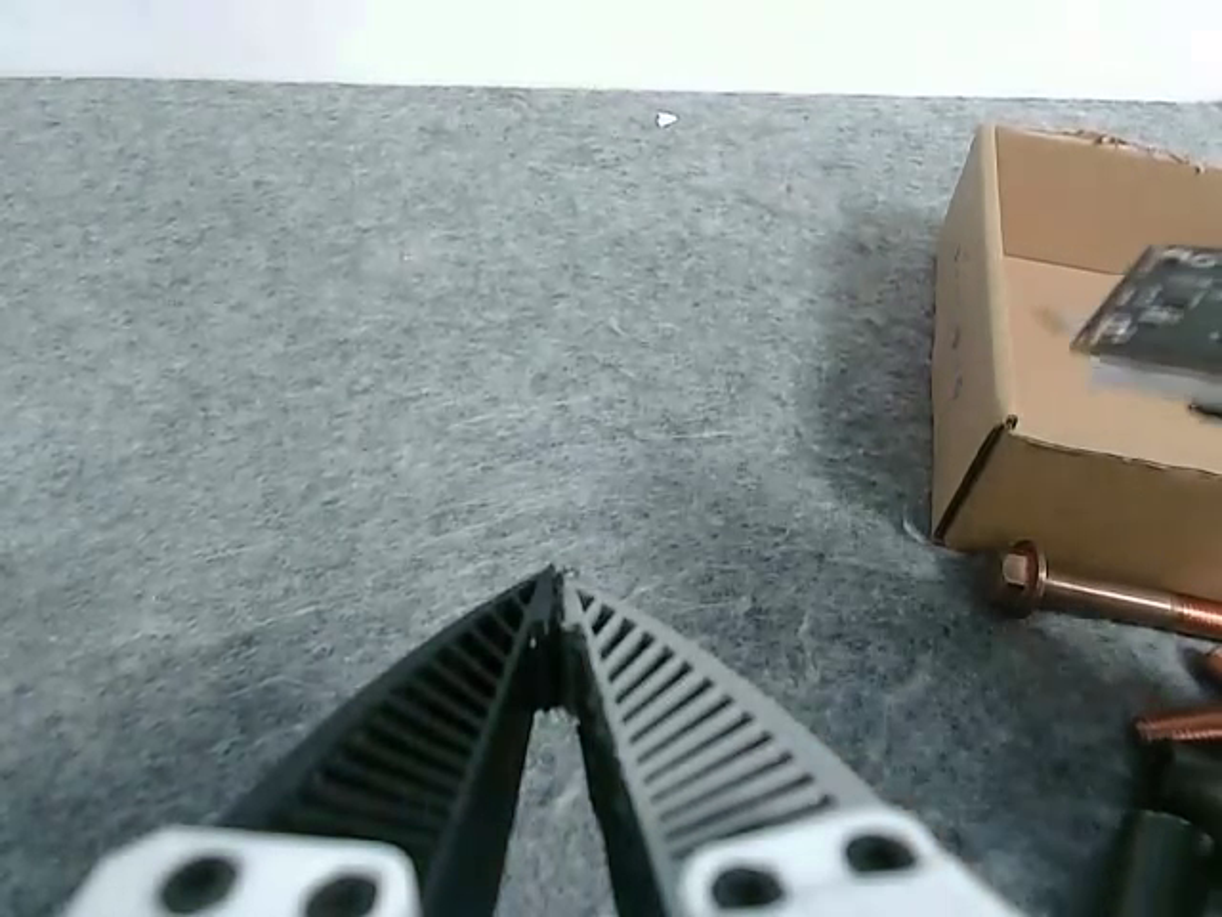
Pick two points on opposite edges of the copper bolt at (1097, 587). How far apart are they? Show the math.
Physical size ~ 5.8 cm
Opposite edges: (995, 575), (1207, 600)
Apparent size = sqrt((1207 - 995)**2 + (600 - 575)**2) = 213 px
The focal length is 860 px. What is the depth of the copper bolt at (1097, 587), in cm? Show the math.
Depth = focal length * physical size / apparent size = 860 * 5.8 / 213 = 23.4 cm
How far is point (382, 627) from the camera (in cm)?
21.7
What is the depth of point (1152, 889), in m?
0.171
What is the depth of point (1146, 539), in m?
0.220
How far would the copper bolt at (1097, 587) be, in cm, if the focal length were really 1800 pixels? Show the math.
Depth = focal length * physical size / apparent size = 1800 * 5.8 / 213 = 49.0 cm
